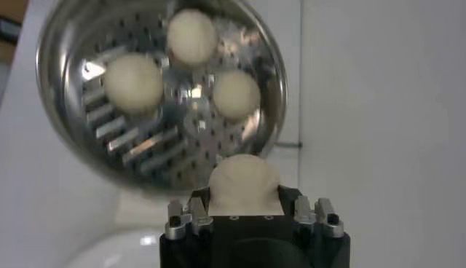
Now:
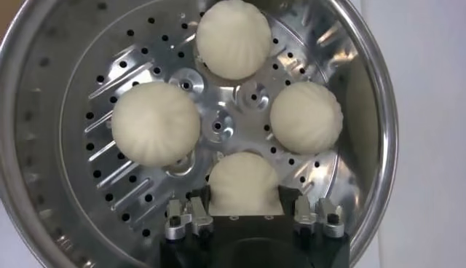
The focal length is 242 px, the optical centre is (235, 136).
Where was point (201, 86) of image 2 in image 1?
[168, 65]
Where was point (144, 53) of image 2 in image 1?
[130, 37]
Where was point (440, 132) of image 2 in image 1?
[337, 123]
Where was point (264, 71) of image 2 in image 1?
[213, 62]
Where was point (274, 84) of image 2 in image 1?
[219, 72]
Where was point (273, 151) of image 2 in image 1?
[214, 116]
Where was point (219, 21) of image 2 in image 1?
[183, 23]
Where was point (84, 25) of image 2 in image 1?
[92, 12]
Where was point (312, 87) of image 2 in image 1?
[240, 72]
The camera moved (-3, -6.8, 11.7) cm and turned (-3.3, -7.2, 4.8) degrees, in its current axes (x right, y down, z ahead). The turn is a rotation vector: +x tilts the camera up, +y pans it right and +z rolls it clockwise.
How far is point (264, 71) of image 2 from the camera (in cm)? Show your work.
Same point in image 1: (213, 62)
Lens distortion: small
Without the rotation = (213, 62) rotated by (3.3, 7.2, -4.8) degrees = (237, 48)
Disparity in x = 237 - 264 = -27 px
Pixels from centre = 237 - 235 = 2 px
Depth = (focal length * move right - pixels from centre * move ahead) / disparity = (242 * (-3) - 2 * 11.7) / (-27) = (-726 - 23.4) / (-27) = -749.4 / (-27) = 27.8 cm
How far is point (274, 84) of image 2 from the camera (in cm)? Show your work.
Same point in image 1: (219, 72)
Lens distortion: small
Without the rotation = (219, 72) rotated by (3.3, 7.2, -4.8) degrees = (243, 57)
Disparity in x = 243 - 274 = -31 px
Pixels from centre = 243 - 235 = 8 px
Depth = (focal length * move right - pixels from centre * move ahead) / disparity = (242 * (-3) - 8 * 11.7) / (-31) = (-726 - 93.6) / (-31) = -819.6 / (-31) = 26.4 cm
